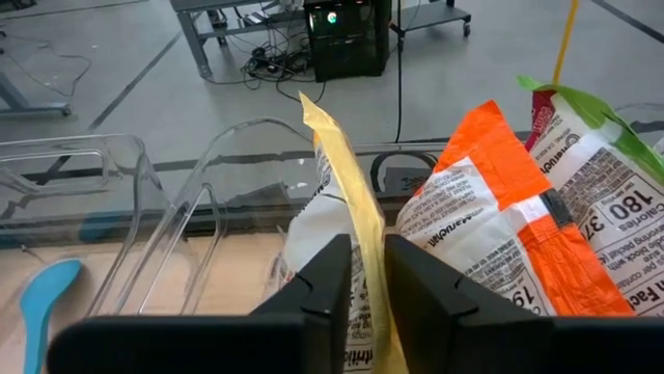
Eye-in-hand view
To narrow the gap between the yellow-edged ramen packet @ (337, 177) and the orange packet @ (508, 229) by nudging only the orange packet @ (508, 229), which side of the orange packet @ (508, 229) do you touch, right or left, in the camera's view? Right
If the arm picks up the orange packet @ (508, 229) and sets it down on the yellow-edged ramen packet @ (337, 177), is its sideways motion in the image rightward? No
